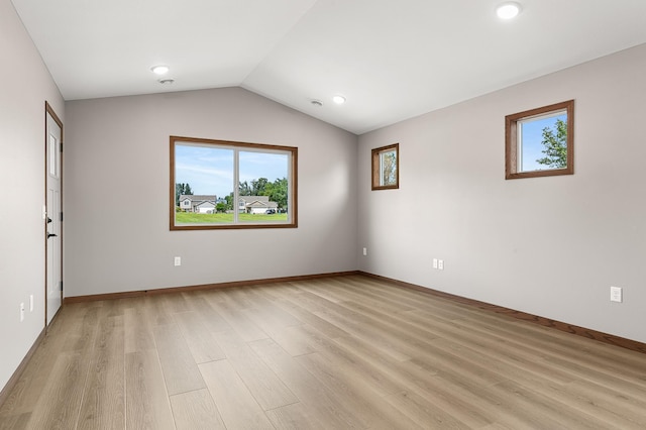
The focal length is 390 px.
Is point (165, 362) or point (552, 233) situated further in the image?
point (552, 233)

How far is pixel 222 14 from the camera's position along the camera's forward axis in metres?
3.16

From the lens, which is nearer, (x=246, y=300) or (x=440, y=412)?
(x=440, y=412)

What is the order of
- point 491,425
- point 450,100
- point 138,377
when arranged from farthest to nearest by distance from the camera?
point 450,100 → point 138,377 → point 491,425

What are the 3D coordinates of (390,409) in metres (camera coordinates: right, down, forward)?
(0.36, 1.05, 2.08)

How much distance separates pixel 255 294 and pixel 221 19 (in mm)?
3194

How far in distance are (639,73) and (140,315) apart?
4967 millimetres

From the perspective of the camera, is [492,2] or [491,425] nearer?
[491,425]

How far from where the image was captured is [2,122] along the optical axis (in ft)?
7.26

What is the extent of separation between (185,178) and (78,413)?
144 inches

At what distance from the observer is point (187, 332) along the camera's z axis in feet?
11.3

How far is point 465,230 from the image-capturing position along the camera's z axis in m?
4.56

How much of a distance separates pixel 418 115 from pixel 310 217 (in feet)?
7.22

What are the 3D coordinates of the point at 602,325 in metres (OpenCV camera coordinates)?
(2.35, 0.93, 3.25)

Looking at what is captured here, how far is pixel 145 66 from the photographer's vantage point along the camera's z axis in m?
3.87

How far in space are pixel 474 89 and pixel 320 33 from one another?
6.00 ft

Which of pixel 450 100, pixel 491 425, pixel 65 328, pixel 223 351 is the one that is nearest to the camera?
pixel 491 425

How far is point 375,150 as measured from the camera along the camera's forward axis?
6094 millimetres

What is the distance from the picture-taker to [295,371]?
2574 millimetres

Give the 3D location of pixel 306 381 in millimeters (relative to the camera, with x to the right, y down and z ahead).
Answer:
(-105, 1047, 2438)

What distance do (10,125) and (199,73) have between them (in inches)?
95.7

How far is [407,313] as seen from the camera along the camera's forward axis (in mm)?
4078

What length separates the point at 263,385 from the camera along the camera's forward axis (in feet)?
7.80
